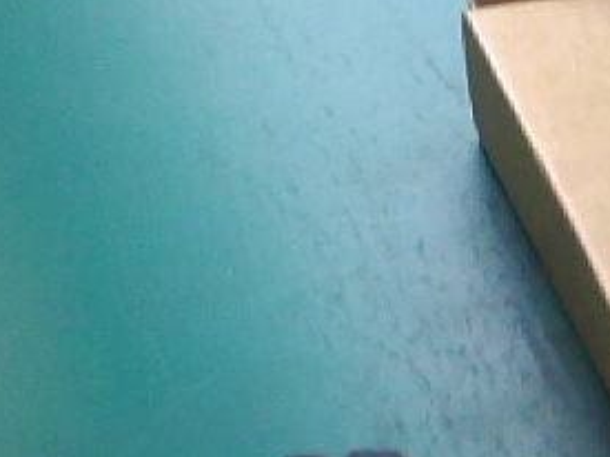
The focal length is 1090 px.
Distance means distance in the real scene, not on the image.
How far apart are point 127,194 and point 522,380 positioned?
0.177 meters

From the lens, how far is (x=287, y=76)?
46.1 centimetres

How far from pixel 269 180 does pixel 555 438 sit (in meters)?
0.152

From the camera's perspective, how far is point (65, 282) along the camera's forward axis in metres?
0.449

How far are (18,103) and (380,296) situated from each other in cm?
18.0

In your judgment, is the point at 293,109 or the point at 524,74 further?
the point at 293,109

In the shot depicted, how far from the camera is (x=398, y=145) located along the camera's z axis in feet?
1.453

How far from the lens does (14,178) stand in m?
0.468

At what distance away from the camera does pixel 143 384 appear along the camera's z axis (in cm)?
43.0

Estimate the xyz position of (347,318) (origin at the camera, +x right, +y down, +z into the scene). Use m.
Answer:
(0.016, 0.035, 0.424)

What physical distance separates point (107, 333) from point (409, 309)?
0.121 metres

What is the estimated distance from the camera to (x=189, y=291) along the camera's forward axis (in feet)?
1.439

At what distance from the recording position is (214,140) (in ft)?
1.502

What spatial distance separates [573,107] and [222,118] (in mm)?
174

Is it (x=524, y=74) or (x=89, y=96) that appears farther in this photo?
(x=89, y=96)

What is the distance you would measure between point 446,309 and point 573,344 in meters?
0.049

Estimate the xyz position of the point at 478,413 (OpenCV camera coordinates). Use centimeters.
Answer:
(6.4, 6.9, 40.5)

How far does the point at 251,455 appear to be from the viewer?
0.414m

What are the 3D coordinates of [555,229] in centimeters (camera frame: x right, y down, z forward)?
(8.0, 0.0, 34.6)

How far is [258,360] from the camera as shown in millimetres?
425
